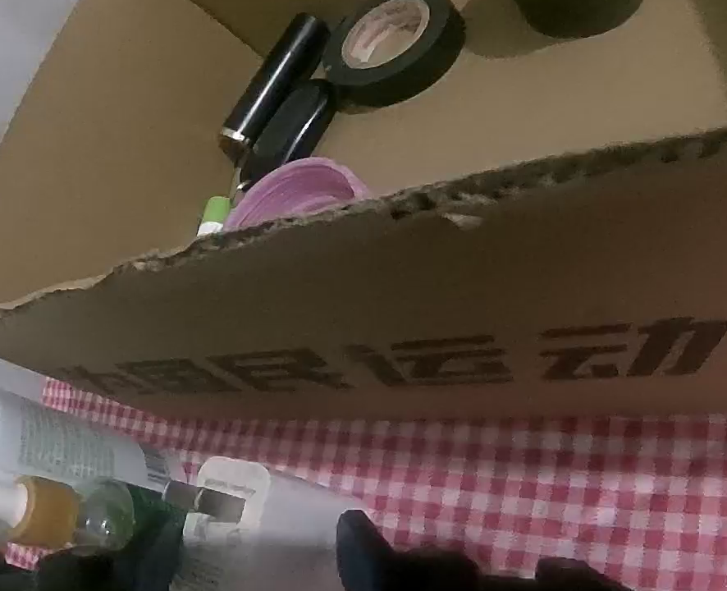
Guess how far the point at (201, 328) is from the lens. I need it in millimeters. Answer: 122
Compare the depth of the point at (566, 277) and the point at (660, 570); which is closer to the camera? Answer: point at (566, 277)
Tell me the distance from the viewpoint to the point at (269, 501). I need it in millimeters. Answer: 145
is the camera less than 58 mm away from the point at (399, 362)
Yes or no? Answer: No
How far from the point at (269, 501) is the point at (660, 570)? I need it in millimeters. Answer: 100
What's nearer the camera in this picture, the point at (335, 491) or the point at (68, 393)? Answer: point at (335, 491)
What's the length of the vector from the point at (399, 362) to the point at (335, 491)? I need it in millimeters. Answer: 64
